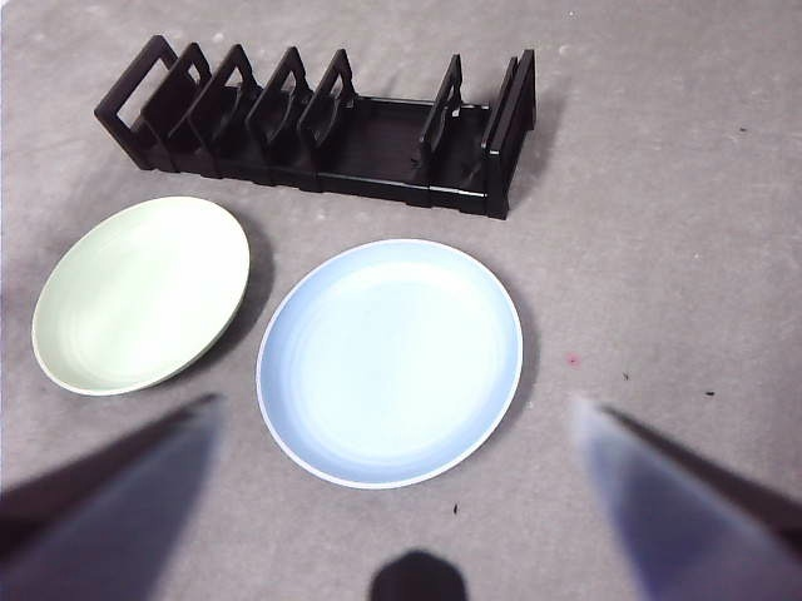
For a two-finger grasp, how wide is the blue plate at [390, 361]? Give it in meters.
Approx. 0.203 meters.
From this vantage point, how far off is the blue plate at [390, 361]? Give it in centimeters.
Approx. 44.2 centimeters.
